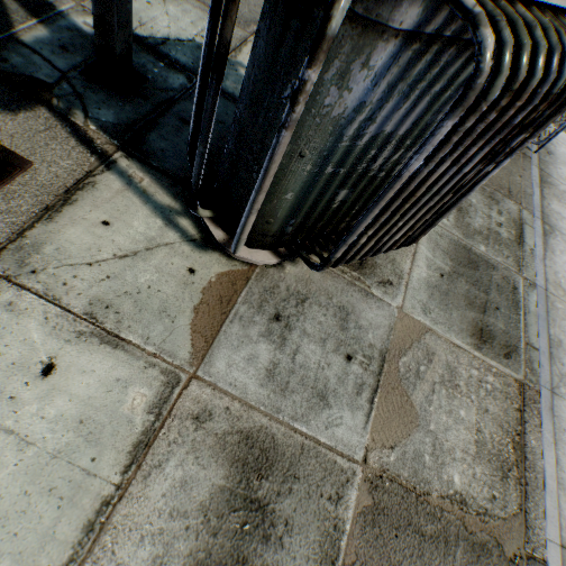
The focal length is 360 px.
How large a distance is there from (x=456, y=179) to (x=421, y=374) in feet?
7.38

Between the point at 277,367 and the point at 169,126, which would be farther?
the point at 169,126

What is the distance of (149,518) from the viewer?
2.66 meters

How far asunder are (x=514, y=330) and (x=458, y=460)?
237cm

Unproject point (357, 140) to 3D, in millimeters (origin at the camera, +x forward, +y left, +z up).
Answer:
(3069, -620, 1171)

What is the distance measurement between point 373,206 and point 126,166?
2.94m

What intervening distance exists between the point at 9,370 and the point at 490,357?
5.36m

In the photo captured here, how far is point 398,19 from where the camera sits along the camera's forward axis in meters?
2.21

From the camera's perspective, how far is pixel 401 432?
12.4ft

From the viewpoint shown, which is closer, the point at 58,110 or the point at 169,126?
the point at 58,110

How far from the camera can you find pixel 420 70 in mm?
2676

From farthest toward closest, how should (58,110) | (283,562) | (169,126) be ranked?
(169,126) > (58,110) > (283,562)

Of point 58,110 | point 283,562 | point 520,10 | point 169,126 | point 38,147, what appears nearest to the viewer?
point 520,10

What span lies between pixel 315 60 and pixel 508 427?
455cm

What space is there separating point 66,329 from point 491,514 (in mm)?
4604

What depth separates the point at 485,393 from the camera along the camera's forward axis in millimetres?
4466

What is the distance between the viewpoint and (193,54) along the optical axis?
578cm

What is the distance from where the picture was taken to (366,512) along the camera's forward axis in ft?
10.6

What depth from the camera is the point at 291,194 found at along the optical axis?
3.38 m

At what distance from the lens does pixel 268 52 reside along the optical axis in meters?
2.60

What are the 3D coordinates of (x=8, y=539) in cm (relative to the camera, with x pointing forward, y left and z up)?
(233, 187, -175)

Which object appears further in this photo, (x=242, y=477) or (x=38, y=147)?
(x=38, y=147)

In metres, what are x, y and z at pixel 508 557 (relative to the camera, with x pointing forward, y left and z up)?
(3.50, -2.27, -2.78)
